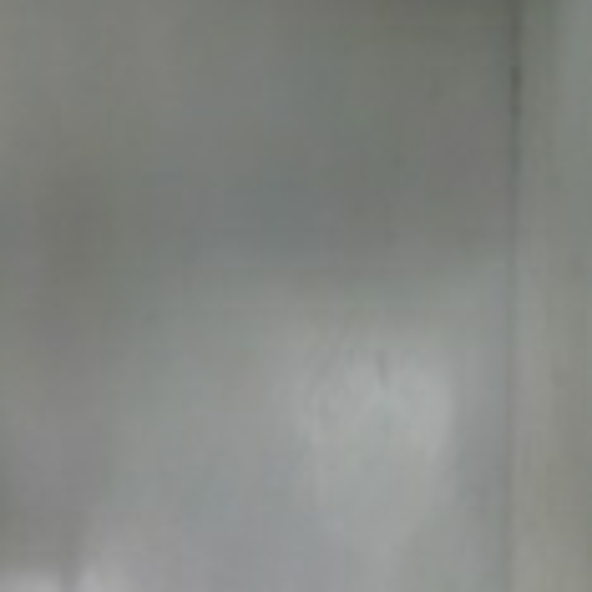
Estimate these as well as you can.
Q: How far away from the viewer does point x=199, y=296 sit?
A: about 86 millimetres
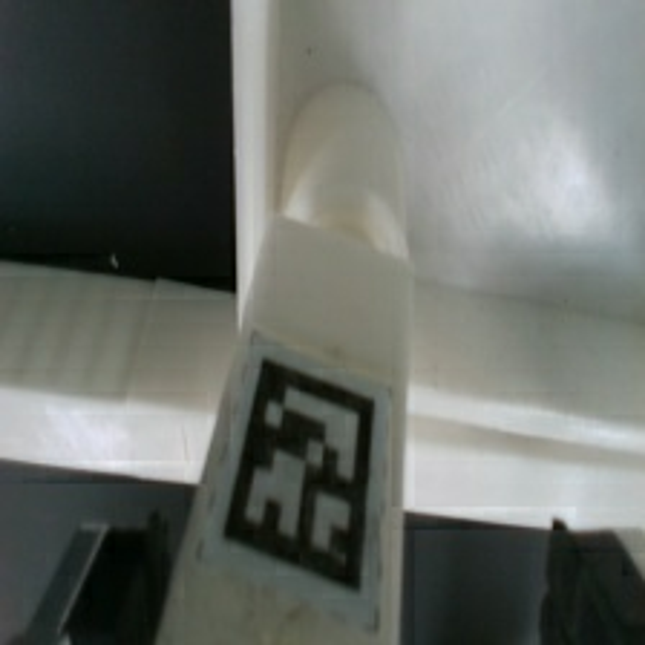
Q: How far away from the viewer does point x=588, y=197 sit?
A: about 133 millimetres
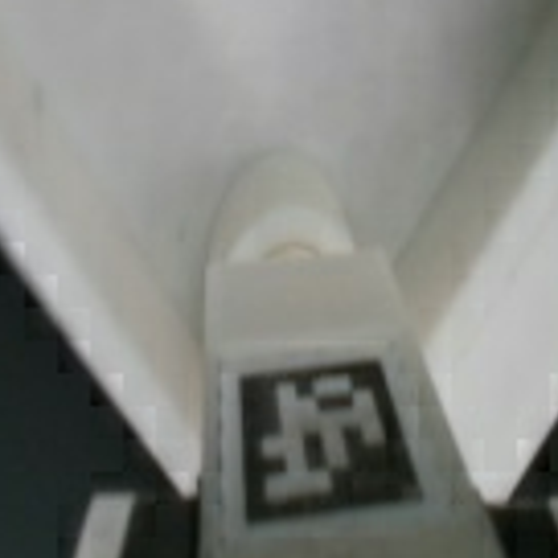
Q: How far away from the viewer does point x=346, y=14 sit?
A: about 141 millimetres
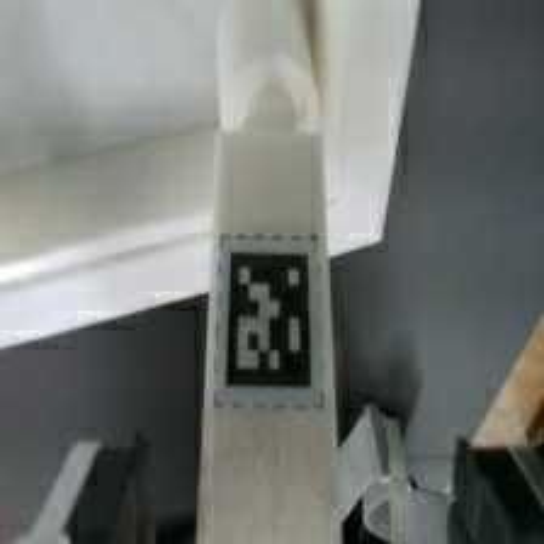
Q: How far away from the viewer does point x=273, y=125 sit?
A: about 124 millimetres
